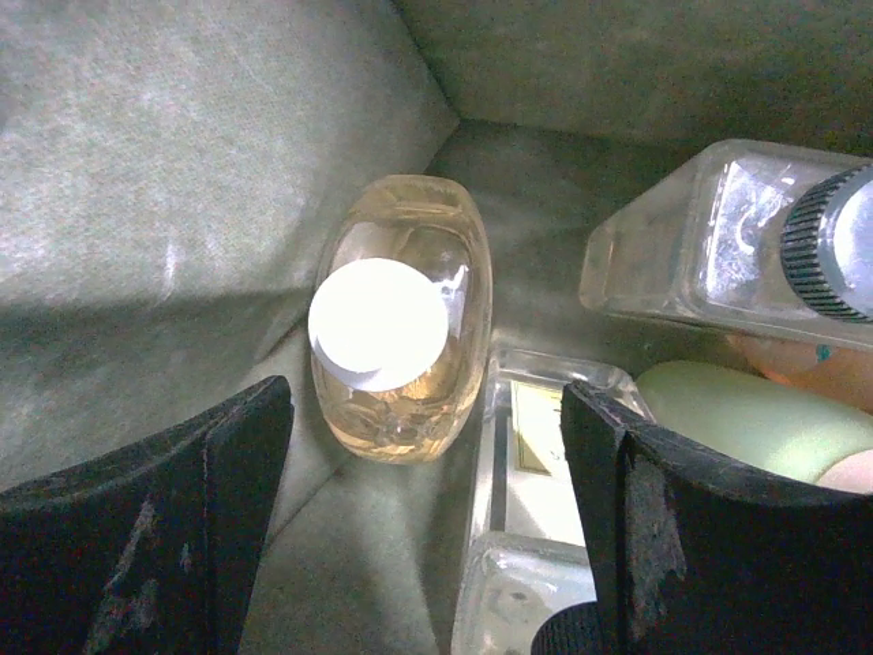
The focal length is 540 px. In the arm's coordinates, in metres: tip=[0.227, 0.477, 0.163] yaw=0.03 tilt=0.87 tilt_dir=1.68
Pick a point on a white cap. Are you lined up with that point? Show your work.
White cap: pixel (377, 313)
Spot straight below the gripper: (435, 384)
Offset right in the picture ≈ -0.009 m
Offset up in the picture ≈ 0.019 m
Picture right, in the arm's axes = (cos(yaw), sin(yaw)) = (cos(0.03), sin(0.03)) = (1.000, 0.030)
Picture up, in the arm's axes = (-sin(yaw), cos(yaw)) = (-0.030, 1.000)
Move = offset right × picture right + offset up × picture up = -0.009 × (1.000, 0.030) + 0.019 × (-0.030, 1.000) = (-0.010, 0.019) m
New position = tip + move = (0.227, 0.477) + (-0.010, 0.019) = (0.217, 0.496) m
Length of the move = √((-0.010)² + 0.019²) = 0.021 m
Lined up (within 0.02 m)? 0.021 ≥ 0.02, so no
